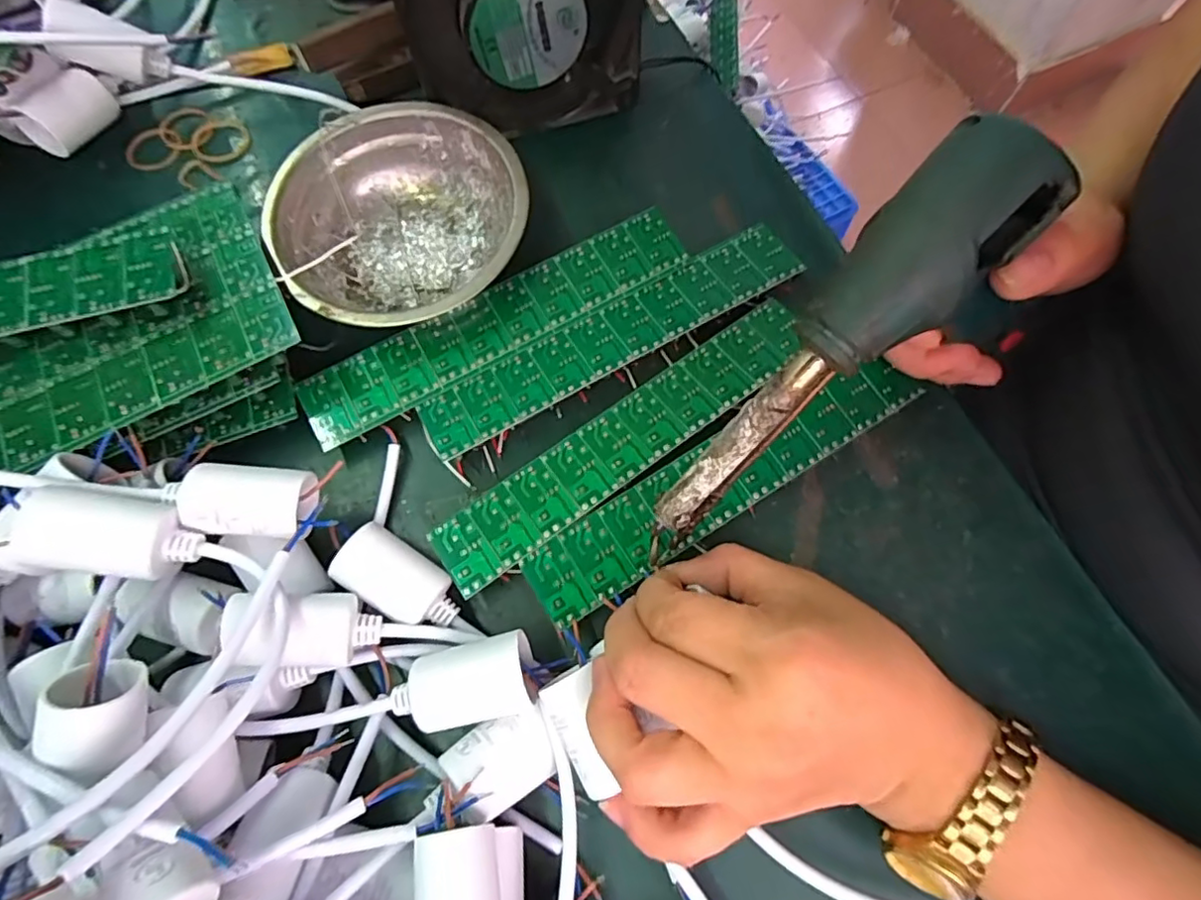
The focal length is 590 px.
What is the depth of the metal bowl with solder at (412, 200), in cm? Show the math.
Endpoints: (261, 210), (529, 210)
Real size ≈ 13.8 cm
Apparent size = 529 − 261 = 268 px
Depth = focal length × real size / apparent size = 590 × 13.8 / 268 = 30.4 cm
